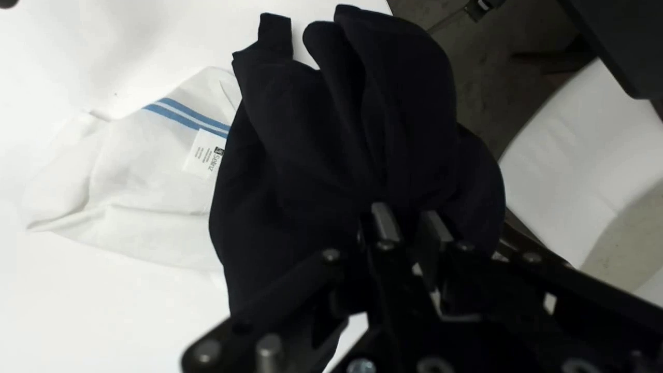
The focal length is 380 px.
How far from the camera would you say the point at (x=28, y=20) is in inches? Return JSON. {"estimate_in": 15.1}
What's the distance to the point at (x=609, y=168) from the camera position in inches? Return JSON. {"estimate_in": 39.4}
Report the depth difference of the point at (x=179, y=205) with respect to the point at (x=357, y=154). Give it in inches. Return JSON. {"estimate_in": 9.5}
How far away does the point at (x=630, y=201) sit from the point where this was shot in inches? Return JSON. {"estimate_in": 40.5}
Measure the point at (x=630, y=201) to the point at (x=357, y=154), straight line. Give it in inches. Return JSON. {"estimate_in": 46.2}
How far back from the lens is the point at (x=59, y=242) in inches? Return JSON. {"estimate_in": 16.8}
How far away does the point at (x=219, y=332) sit from the point where this was shot in inches? Return JSON. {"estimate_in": 3.4}
How far does the point at (x=219, y=332) sit from the point at (x=28, y=20) in inches? Return JSON. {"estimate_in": 18.0}
